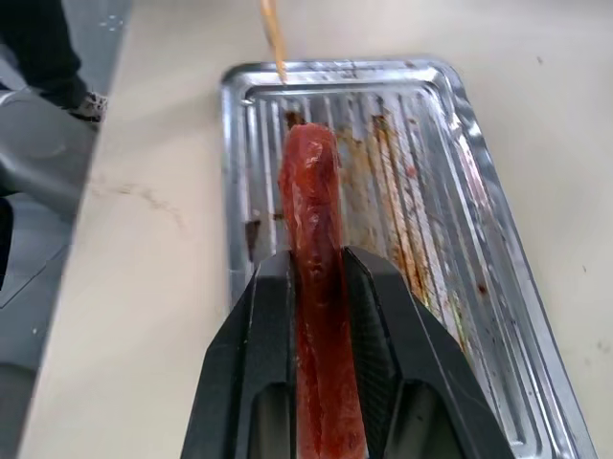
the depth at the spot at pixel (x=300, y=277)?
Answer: 9.4 centimetres
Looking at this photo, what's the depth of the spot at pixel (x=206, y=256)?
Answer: 18.3 centimetres
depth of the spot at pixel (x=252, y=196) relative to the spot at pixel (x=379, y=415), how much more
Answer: 12.8 centimetres
